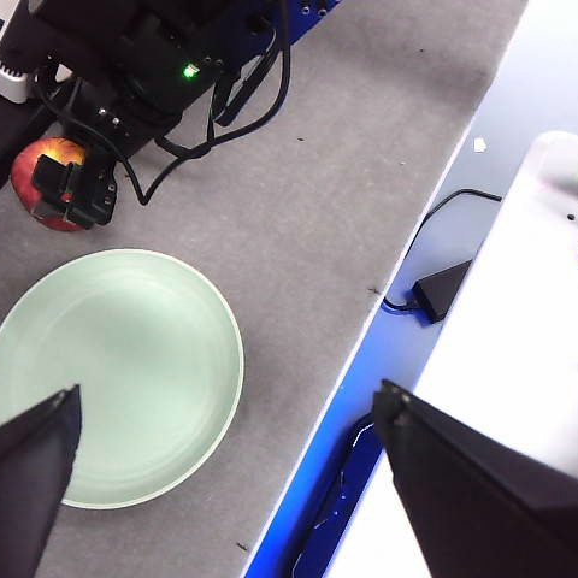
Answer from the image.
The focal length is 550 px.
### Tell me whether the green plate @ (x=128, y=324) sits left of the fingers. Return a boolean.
True

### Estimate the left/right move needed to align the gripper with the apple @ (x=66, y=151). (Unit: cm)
It comes to 13.3 cm to the left.

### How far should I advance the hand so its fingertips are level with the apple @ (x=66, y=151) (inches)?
That'd be 13.6 in.

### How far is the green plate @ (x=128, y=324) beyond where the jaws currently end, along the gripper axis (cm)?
Close to 29.9 cm.

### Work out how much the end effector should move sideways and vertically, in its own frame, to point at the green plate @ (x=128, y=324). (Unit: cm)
Shift 8.4 cm to the left and 11.4 cm down.

